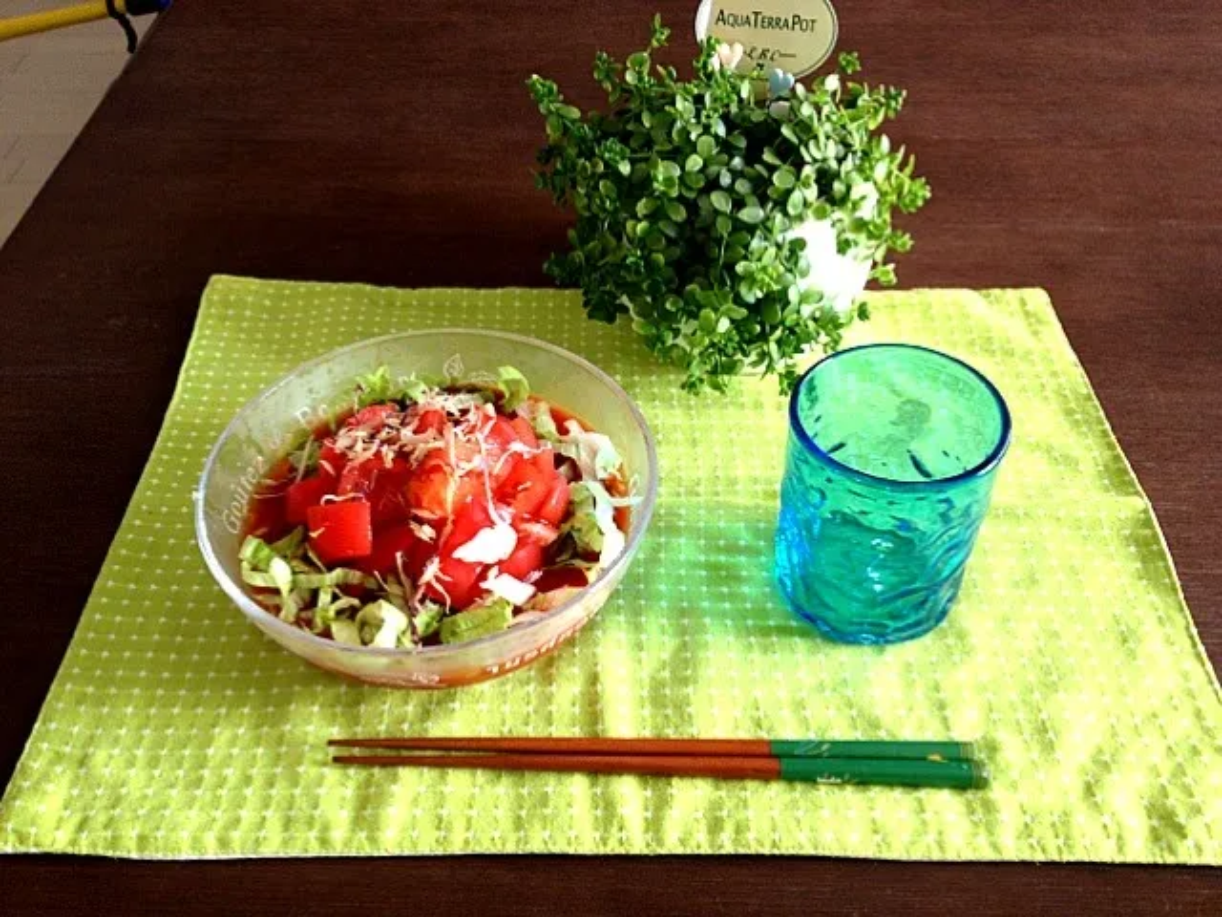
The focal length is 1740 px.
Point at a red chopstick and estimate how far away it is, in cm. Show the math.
Position in the image: (694, 767)
Edge pixels: (338, 755), (986, 778)
Apparent size = √((986 − 338)² + (778 − 755)²) = 648 px
True size ≈ 22.0 cm
Depth = focal length × true size ÷ apparent size = 1740 × 22.0 ÷ 648 = 59.1 cm
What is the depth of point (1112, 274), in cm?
78.8
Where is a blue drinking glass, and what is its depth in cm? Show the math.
Position in the image: (886, 490)
Edge pixels: (848, 642), (921, 348)
Apparent size = √((921 − 848)² + (642 − 348)²) = 303 px
True size ≈ 10.9 cm
Depth = focal length × true size ÷ apparent size = 1740 × 10.9 ÷ 303 = 62.6 cm
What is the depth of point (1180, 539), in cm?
66.8
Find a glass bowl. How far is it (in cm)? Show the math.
Position in the image: (333, 390)
Edge pixels: (195, 524), (653, 459)
Apparent size = √((653 − 195)² + (524 − 459)²) = 463 px
True size ≈ 17.8 cm
Depth = focal length × true size ÷ apparent size = 1740 × 17.8 ÷ 463 = 66.9 cm
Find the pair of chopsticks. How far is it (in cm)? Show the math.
Position in the image: (695, 761)
Edge pixels: (329, 744), (982, 767)
Apparent size = √((982 − 329)² + (767 − 744)²) = 653 px
True size ≈ 22.3 cm
Depth = focal length × true size ÷ apparent size = 1740 × 22.3 ÷ 653 = 59.4 cm
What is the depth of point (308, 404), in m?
0.689
